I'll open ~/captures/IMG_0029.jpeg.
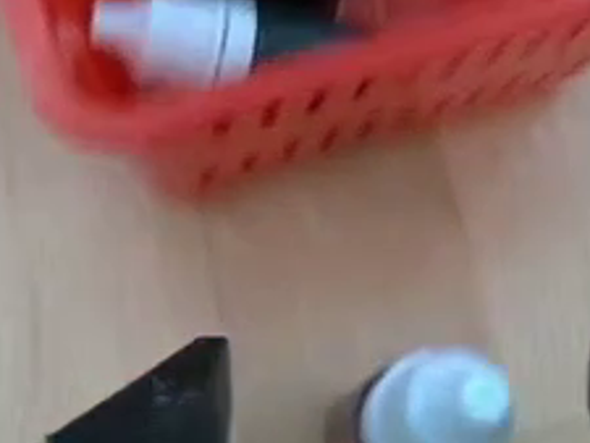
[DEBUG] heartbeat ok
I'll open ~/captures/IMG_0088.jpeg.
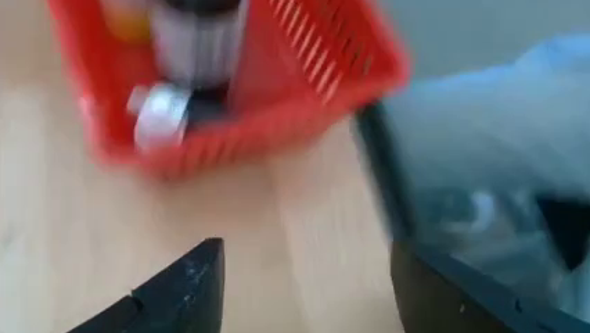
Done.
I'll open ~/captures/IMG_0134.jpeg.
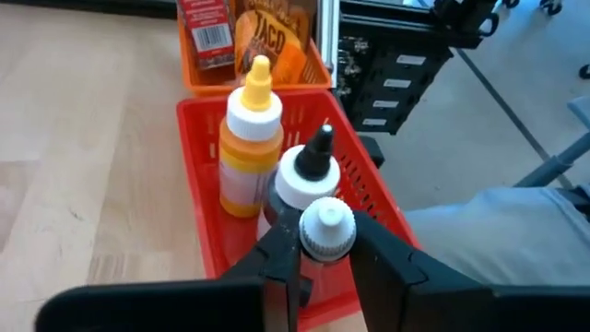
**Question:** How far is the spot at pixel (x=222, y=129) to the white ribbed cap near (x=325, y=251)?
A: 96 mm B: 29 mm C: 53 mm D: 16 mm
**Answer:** A: 96 mm

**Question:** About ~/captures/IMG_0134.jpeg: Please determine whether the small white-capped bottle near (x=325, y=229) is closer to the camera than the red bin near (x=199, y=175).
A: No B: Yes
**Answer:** B: Yes

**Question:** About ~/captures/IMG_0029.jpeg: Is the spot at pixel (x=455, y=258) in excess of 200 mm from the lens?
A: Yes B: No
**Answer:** B: No

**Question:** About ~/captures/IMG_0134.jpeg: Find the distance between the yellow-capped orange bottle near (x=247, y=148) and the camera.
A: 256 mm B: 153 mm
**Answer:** B: 153 mm

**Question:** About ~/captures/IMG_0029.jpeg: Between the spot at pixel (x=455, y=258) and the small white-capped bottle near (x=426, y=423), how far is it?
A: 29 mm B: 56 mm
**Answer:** B: 56 mm

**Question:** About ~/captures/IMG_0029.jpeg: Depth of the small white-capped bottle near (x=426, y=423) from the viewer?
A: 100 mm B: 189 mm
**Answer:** A: 100 mm

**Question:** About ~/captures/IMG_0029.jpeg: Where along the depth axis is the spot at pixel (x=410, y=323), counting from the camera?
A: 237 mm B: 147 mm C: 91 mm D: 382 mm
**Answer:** B: 147 mm

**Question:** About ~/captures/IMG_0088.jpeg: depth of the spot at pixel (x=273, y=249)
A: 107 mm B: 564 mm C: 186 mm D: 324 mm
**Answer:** C: 186 mm

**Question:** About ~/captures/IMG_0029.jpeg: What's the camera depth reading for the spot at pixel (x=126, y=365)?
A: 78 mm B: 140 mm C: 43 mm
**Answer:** B: 140 mm

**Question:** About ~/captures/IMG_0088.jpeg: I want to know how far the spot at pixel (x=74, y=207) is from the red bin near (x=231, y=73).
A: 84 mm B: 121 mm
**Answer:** A: 84 mm

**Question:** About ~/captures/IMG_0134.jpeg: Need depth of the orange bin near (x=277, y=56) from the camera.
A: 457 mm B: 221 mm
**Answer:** B: 221 mm

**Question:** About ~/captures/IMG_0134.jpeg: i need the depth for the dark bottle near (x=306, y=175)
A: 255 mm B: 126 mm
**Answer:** B: 126 mm

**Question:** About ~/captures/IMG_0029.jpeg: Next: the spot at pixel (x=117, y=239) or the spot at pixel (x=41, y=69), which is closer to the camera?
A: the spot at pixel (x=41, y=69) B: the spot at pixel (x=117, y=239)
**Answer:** A: the spot at pixel (x=41, y=69)

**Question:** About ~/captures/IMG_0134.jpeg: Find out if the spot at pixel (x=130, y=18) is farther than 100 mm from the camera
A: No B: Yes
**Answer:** B: Yes

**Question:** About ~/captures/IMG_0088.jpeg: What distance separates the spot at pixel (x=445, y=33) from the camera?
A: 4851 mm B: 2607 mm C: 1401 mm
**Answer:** C: 1401 mm

